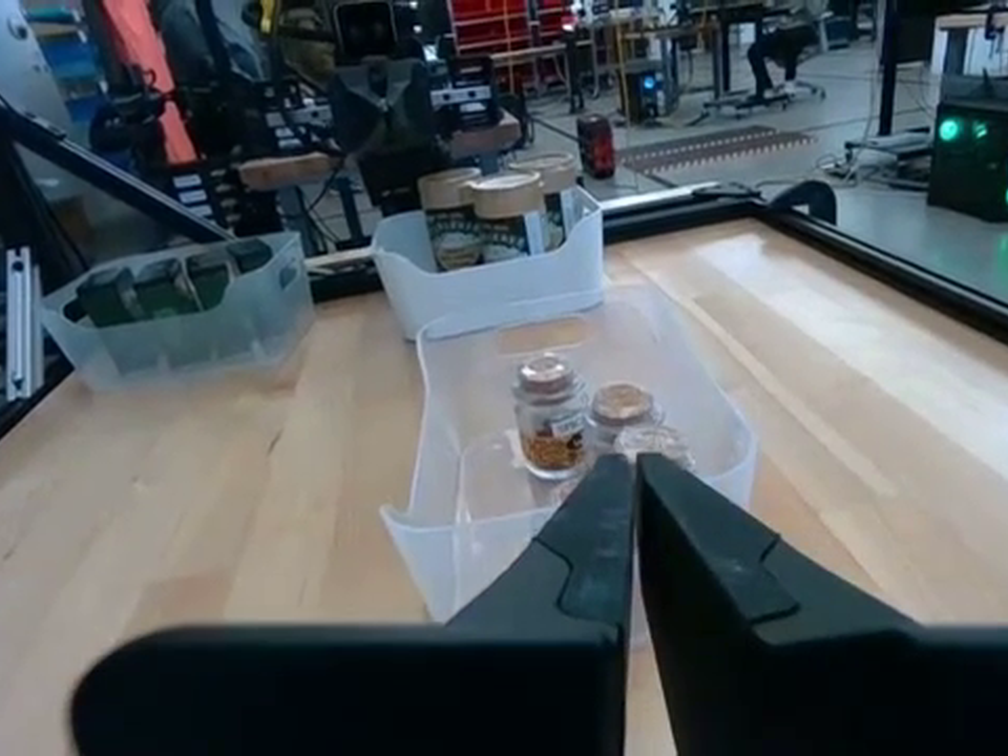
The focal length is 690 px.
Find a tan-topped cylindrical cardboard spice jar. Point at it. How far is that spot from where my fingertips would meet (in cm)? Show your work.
Where the fingertips would meet: pixel (627, 494), depth ≈ 10.9 cm
Tan-topped cylindrical cardboard spice jar: pixel (507, 196), depth ≈ 58.4 cm
Forward = object depth − fingertip depth = 58.4 − 10.9 = 47.5 cm
Right of the fingertips ≈ -5.6 cm
Down from the fingertips ≈ -17.2 cm
Total distance = √(forward² + right² + down²) = √(47.5² + (-5.6)² + (-17.2)²) = 50.8 cm
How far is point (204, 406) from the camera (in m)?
0.519
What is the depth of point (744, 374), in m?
0.447
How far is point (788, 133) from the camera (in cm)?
449.1
